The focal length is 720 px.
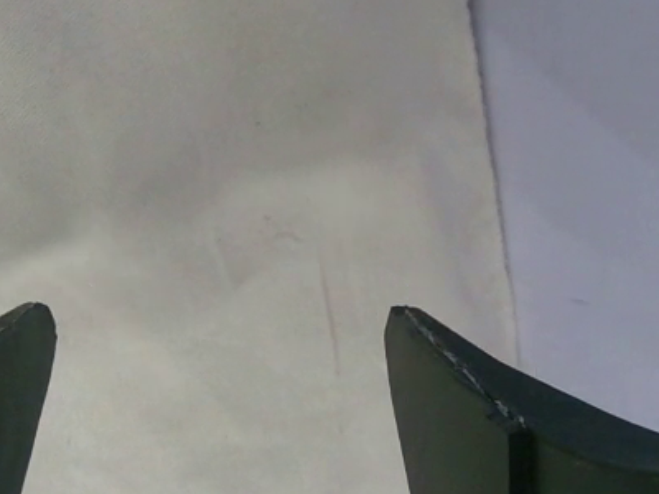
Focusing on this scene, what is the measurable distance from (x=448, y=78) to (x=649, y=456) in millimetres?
154

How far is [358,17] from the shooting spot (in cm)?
18.8

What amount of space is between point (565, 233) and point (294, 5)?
0.108m

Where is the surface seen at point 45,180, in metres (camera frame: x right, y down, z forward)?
(-0.067, -0.016, 0.161)

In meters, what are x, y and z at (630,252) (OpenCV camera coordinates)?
(0.081, 0.001, 0.205)

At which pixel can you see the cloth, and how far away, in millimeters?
(30, 86), 154 millimeters

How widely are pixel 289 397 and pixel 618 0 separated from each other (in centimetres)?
13.5

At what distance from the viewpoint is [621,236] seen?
0.675ft

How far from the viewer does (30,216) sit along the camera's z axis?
161mm

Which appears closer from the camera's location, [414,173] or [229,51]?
[229,51]

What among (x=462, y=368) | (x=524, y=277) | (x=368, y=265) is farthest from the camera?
(x=524, y=277)

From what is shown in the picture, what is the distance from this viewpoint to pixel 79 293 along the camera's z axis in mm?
171

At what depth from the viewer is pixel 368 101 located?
19.6 centimetres

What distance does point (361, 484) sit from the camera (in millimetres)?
230

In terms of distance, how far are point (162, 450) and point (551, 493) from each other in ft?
0.465

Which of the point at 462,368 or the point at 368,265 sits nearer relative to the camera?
the point at 462,368

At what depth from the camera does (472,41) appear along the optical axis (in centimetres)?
21.6

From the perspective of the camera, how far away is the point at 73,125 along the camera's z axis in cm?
16.0
